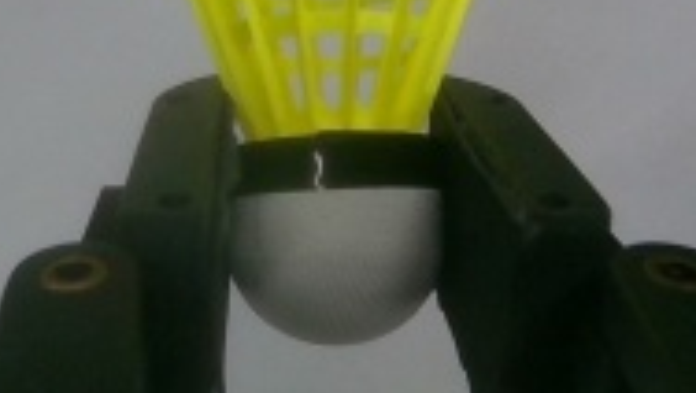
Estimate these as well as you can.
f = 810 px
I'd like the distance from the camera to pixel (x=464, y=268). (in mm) 89mm
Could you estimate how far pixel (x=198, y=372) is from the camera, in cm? 8.0cm
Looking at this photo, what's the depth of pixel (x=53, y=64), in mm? 273mm
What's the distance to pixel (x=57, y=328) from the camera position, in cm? 6.3cm
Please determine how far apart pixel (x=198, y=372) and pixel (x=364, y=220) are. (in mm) 24mm
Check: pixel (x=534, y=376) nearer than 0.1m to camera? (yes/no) yes
